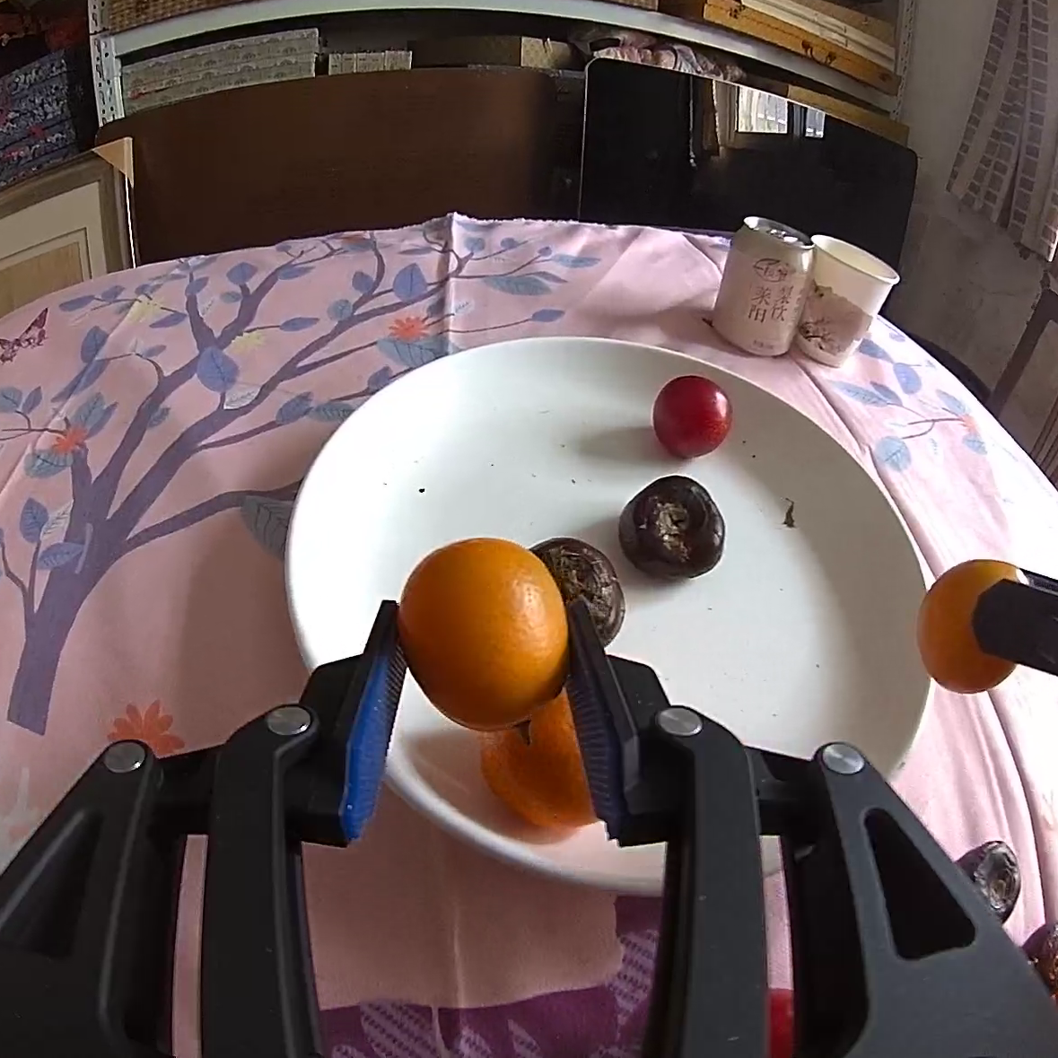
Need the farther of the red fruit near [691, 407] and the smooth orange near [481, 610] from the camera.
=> That's the red fruit.
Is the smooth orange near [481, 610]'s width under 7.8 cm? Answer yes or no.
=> Yes.
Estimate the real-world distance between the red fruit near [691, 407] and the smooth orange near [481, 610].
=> ~18.3 cm
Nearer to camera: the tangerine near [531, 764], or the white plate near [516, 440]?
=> Closer: the tangerine
